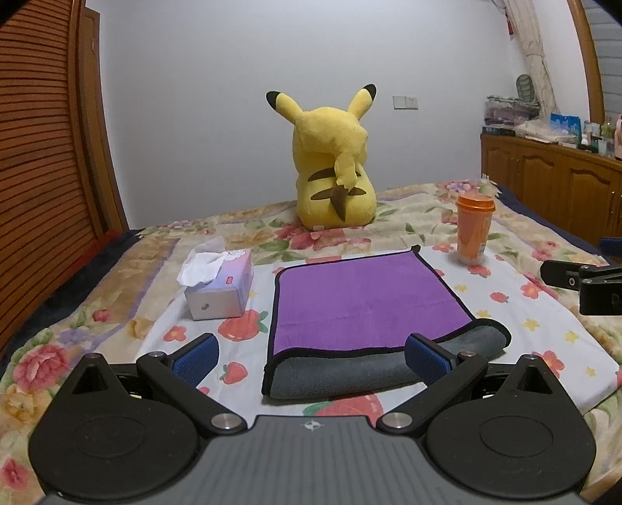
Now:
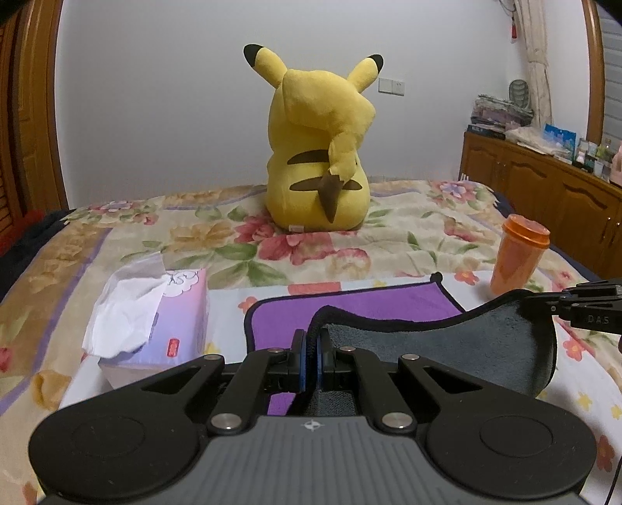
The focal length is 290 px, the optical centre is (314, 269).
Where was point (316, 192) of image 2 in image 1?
[329, 200]
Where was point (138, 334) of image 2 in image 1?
[209, 277]
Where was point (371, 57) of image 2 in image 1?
[365, 88]
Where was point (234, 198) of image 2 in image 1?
[274, 212]
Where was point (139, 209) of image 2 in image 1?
[200, 225]
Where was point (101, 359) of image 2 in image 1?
[187, 288]
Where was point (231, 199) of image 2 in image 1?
[271, 213]
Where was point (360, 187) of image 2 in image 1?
[364, 192]
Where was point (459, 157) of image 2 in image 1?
[479, 159]
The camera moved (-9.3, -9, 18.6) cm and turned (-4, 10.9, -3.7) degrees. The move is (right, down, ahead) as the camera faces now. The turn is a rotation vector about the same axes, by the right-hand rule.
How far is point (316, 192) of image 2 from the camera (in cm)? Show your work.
In image 1: (329, 200)
Lens distortion: small
Corrected for the turn = (329, 200) rotated by (4, -10.9, 3.7) degrees = (279, 177)
Shift in x = 279 - 316 = -37 px
Pixels from centre = 279 - 314 = -35 px
Depth = (focal length · move right - pixels from centre · move ahead) / shift = (290 · (-9.3) - (-35) · 18.6) / (-37) = (-2697 - (-651)) / (-37) = -2046 / (-37) = 55.3 cm
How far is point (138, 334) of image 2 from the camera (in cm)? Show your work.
In image 1: (209, 277)
Lens distortion: too large to triangulate
Depth ≈ 21.9 cm
